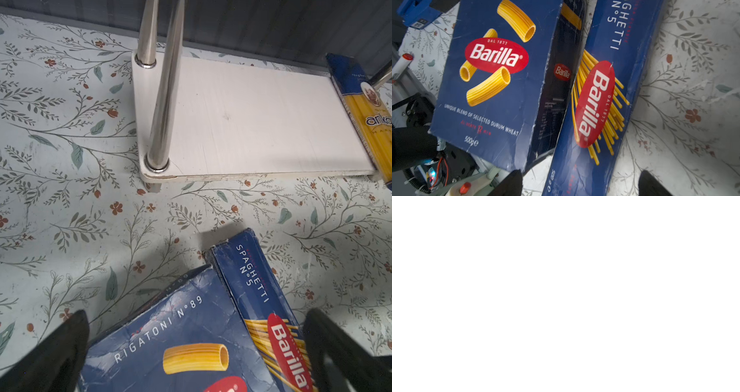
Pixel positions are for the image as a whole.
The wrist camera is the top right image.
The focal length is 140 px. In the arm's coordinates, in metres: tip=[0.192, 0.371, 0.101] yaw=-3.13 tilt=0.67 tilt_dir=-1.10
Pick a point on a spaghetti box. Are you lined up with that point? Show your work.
Spaghetti box: pixel (604, 82)
Spot straight below the gripper: (595, 157)
Error right in the image ≈ 0.011 m
Error up in the image ≈ 0.068 m
Image right, in the arm's axes = (cos(yaw), sin(yaw)) = (cos(-3.13), sin(-3.13)) = (-1.000, -0.012)
Image up, in the arm's axes = (-sin(yaw), cos(yaw)) = (0.012, -1.000)
Move = error right × image right + error up × image up = 0.011 × (-1.000, -0.012) + 0.068 × (0.012, -1.000) = (-0.010, -0.068) m
Target = tip + move = (0.192, 0.371) + (-0.010, -0.068) = (0.182, 0.303) m
Length of the move = √((-0.010)² + (-0.068)²) = 0.069 m
Lined up (within 0.02 m)? 0.069 ≥ 0.02, so no
